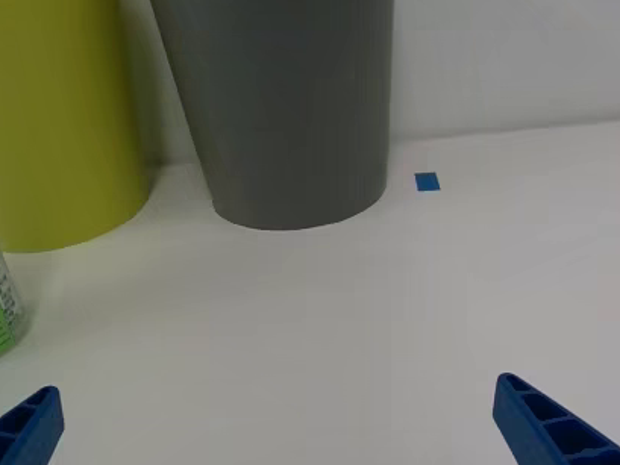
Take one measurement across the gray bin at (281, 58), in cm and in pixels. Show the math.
Actual size ≈ 16.3 cm
Edge pixels: (178, 87), (391, 54)
Size in the image = √((391 − 178)² + (87 − 54)²) = 216 px
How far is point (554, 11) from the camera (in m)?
0.554
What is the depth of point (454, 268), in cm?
40.1
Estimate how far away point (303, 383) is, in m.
0.321
